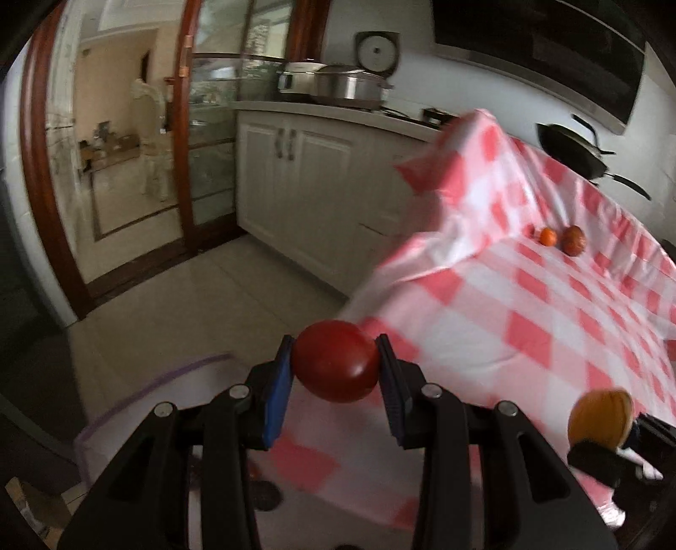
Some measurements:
* **distance from camera to the surface at x=375, y=483:** 12.6 cm
* **real distance the surface at x=259, y=108 to the worktop at x=528, y=304:** 111.5 cm
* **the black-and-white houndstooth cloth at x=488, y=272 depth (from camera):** not in the image
* **which nearer the surface at x=232, y=124 or the red tomato at x=336, y=360:** the red tomato at x=336, y=360
